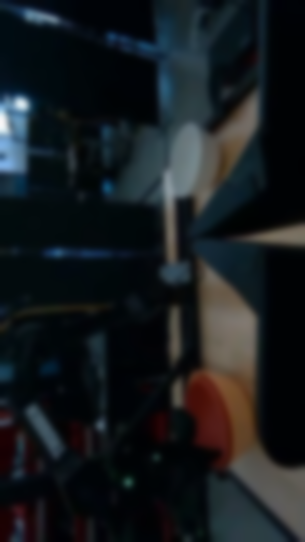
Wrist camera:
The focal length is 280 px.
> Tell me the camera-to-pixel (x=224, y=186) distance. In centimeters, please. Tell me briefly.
Close to 8 cm.
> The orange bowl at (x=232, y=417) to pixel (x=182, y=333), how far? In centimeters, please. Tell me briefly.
Estimated: 28 cm.
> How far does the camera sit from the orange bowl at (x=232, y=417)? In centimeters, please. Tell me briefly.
About 46 cm from the camera.
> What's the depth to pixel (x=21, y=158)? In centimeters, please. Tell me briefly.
Close to 420 cm.
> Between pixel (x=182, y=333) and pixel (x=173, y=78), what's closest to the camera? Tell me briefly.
Pixel (x=182, y=333) is nearer.
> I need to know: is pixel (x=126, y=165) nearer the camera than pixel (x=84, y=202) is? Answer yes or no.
no
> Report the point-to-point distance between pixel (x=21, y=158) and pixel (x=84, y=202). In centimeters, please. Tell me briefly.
Best guess: 248 cm.
